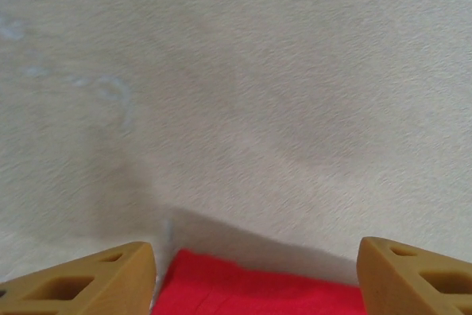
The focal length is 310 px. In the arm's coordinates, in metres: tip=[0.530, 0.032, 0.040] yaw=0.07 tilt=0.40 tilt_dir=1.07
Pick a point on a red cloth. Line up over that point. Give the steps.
Red cloth: pixel (209, 294)
Spot straight below the gripper: (243, 230)
Gap right in the image ≈ -0.013 m
Gap up in the image ≈ -0.022 m
Image right, in the arm's axes = (cos(yaw), sin(yaw)) = (cos(0.07), sin(0.07)) = (0.998, 0.070)
Image up, in the arm's axes = (-sin(yaw), cos(yaw)) = (-0.070, 0.998)
Move = gap right * image right + gap up * image up = -0.013 * (0.998, 0.070) + (-0.022) * (-0.070, 0.998) = (-0.011, -0.023) m
New position = tip + move = (0.530, 0.032) + (-0.011, -0.023) = (0.519, 0.009) m
Distance to move = sqrt((-0.011)^2 + (-0.023)^2) = 0.025 m
Lined up to begin with (within 0.02 m)? 0.025 >= 0.02, so no
